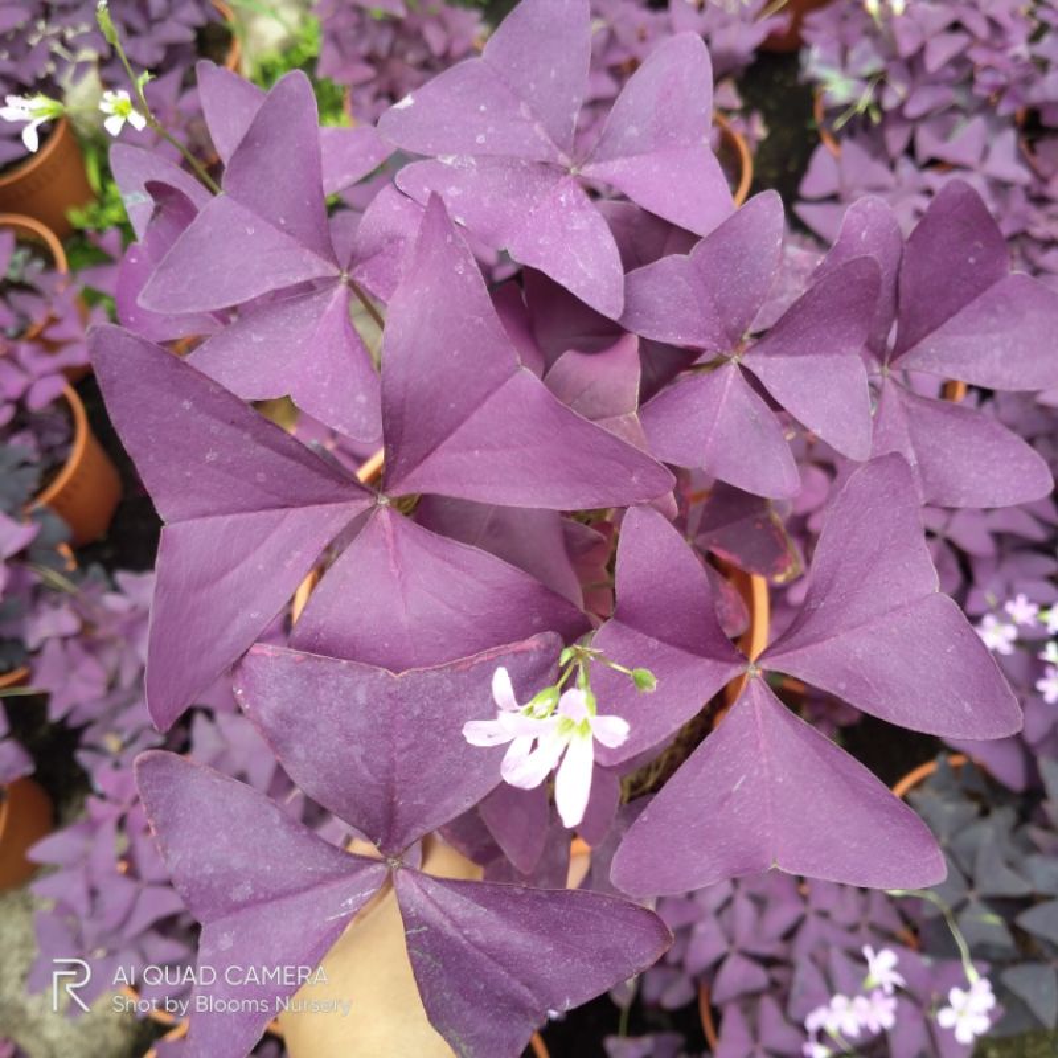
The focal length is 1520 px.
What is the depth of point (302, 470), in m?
0.262
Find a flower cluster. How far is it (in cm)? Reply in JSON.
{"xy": [556, 732], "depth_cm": 23.5}
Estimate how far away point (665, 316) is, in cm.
28.7
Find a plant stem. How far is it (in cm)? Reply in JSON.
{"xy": [160, 127], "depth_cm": 30.7}
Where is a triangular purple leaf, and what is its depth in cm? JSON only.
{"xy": [214, 509], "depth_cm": 26.1}
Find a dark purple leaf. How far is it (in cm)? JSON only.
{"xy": [385, 733], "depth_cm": 25.5}
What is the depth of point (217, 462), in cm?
25.7
